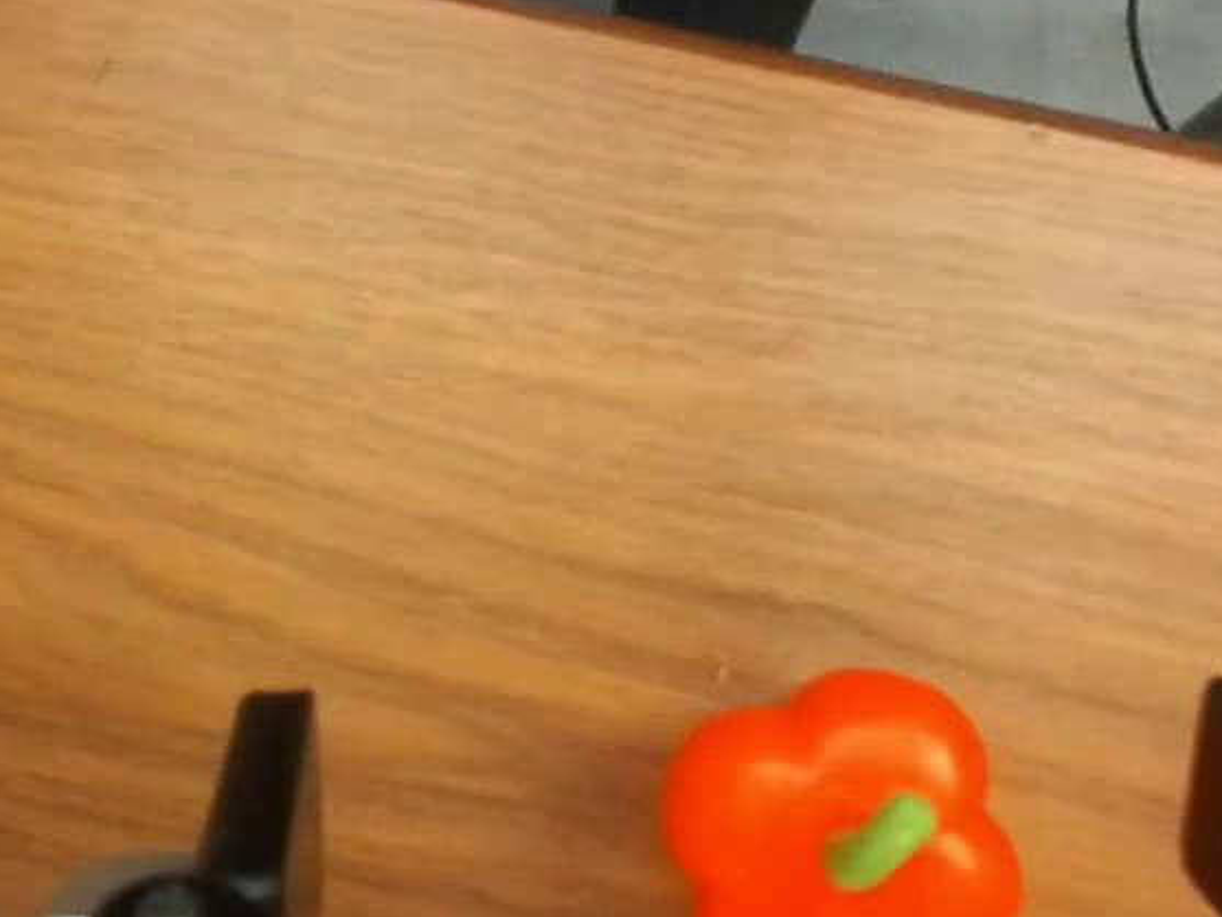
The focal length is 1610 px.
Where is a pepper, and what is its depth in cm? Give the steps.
Position in the image: (839, 847)
Opposite edges: (695, 890), (983, 802)
Size in pixels = √((983 - 695)² + (890 - 802)²) = 301 px
Real size ≈ 4.7 cm
Distance = focal length · real size / size in pixels = 1610 · 4.7 / 301 = 25.1 cm
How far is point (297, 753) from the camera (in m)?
0.140
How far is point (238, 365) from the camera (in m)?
0.295
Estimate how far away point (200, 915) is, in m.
0.114
